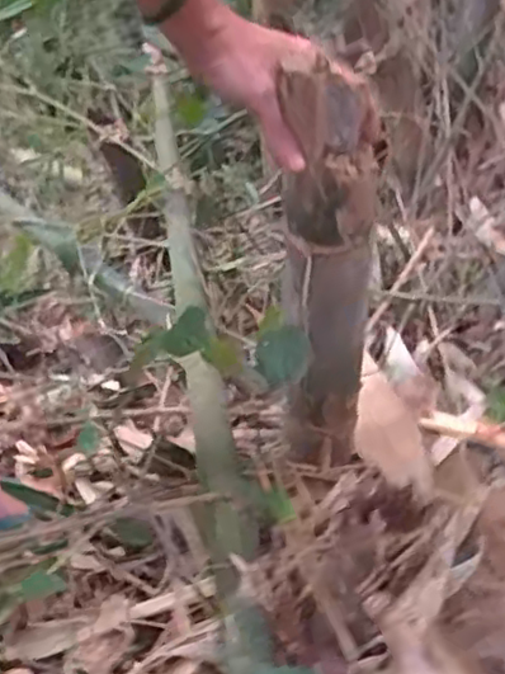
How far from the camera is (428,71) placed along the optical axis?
4.532 ft

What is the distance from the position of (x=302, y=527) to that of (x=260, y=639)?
13.9cm

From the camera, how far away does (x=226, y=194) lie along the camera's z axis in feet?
6.977

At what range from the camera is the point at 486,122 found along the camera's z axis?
1.550m

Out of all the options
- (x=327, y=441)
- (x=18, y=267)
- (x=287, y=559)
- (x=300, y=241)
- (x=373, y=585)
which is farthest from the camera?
(x=18, y=267)

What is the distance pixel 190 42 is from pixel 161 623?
0.504m

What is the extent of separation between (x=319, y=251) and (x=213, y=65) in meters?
0.167

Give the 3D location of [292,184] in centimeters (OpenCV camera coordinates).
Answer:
(3.2, -12.0, 67.5)

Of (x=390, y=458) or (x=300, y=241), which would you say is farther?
(x=390, y=458)

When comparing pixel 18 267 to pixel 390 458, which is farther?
pixel 18 267

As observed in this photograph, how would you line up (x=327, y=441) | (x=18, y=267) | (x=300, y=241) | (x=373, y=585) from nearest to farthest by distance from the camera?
(x=373, y=585)
(x=300, y=241)
(x=327, y=441)
(x=18, y=267)

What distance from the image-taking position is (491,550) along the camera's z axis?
78.0 centimetres

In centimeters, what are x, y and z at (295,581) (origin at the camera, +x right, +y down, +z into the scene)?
(4.1, 23.4, 75.0)

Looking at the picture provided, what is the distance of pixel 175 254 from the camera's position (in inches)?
51.47

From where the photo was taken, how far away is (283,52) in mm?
620

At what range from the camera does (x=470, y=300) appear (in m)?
1.379

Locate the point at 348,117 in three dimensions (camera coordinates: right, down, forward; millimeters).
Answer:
(74, -168, 661)

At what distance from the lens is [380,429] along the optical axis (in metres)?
0.941

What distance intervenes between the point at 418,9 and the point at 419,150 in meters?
0.210

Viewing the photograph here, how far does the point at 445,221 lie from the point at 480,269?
115 millimetres

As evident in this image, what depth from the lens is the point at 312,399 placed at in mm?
851

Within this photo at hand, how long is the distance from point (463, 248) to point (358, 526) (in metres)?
1.002
